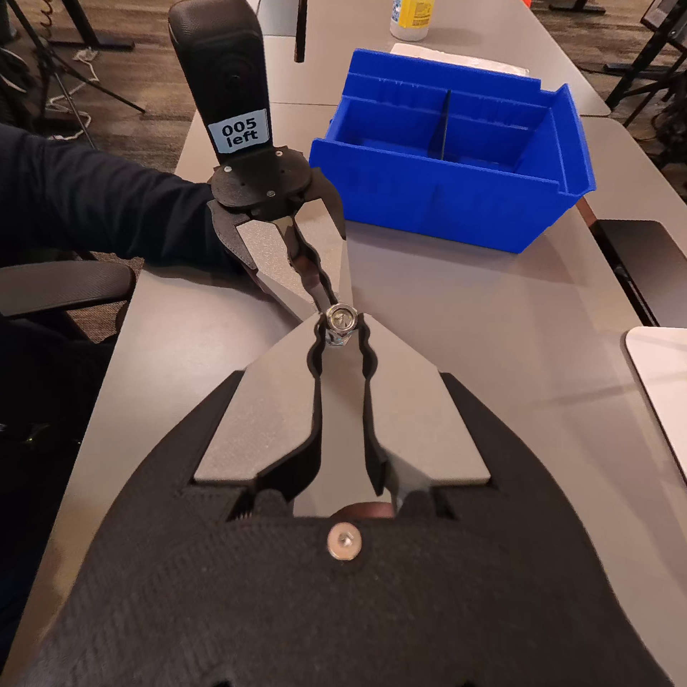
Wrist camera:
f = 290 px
[request] If I'm looking through this camera, how far away is the white bottle at pixel (410, 18)? Write numbers in words.
[reply] sixty centimetres
[request] the nut at pixel (340, 320) further than 6 centimetres from cam
[reply] yes
[request] From this vantage point, how far off is the point at (325, 149)? Write numbers in words.
[reply] thirty centimetres
[request] distance from camera to the point at (24, 387)? Write numbers in words.
[reply] twenty-nine centimetres
[request] Could you estimate how far the point at (73, 58) is from the camera? Write numbers in words.
[reply] two hundred centimetres
[request] which one closer to camera, the point at (98, 388) or the point at (337, 30)?
[reply] the point at (98, 388)
[request] Length of the straight line joining the nut at pixel (340, 320) and the point at (269, 243)? Write numbers in words.
[reply] eight centimetres
